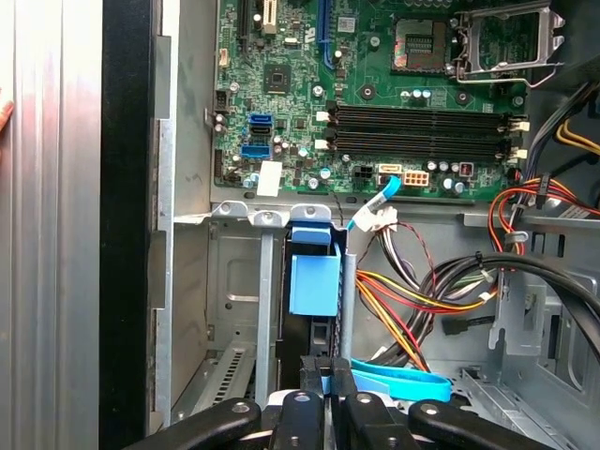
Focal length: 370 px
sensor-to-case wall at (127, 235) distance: 144 mm.
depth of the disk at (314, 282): 161 mm.
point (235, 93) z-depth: 295 mm.
